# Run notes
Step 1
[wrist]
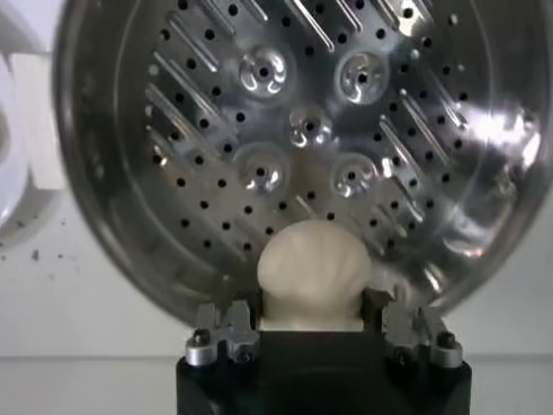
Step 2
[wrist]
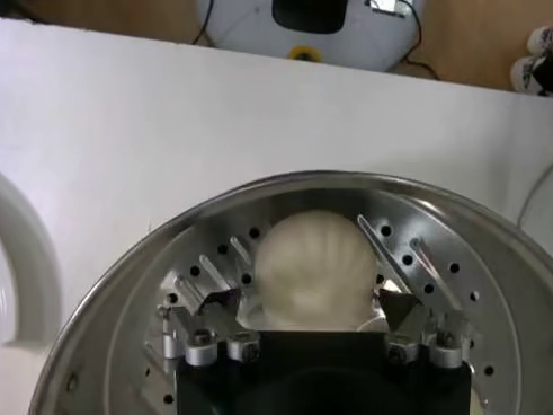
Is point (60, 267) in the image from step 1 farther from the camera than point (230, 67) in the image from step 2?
Yes.
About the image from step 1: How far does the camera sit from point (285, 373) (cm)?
13.9 cm.
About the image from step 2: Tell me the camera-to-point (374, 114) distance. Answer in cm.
38.1 cm.
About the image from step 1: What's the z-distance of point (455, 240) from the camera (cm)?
27.4 cm.
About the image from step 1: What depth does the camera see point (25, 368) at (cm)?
51.1 cm.
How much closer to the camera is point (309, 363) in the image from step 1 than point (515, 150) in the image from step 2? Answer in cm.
24.2 cm.
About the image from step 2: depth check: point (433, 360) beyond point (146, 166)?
No.
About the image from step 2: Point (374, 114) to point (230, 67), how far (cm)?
15.4 cm.
